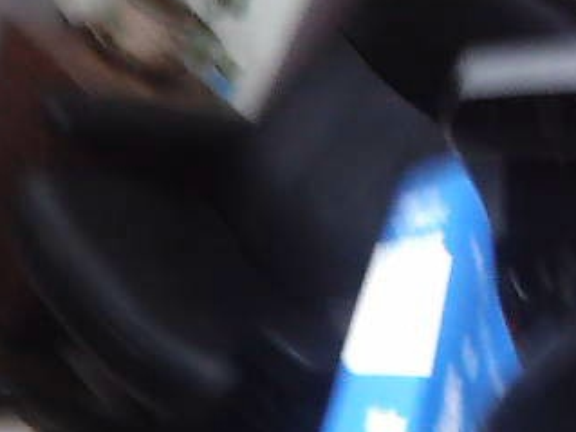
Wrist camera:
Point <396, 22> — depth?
136 cm

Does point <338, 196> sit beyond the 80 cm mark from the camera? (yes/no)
yes

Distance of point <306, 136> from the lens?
144 cm

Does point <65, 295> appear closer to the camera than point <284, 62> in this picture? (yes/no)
yes

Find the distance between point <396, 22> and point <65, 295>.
68 cm

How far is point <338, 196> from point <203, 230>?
25 cm

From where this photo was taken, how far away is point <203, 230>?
145 cm

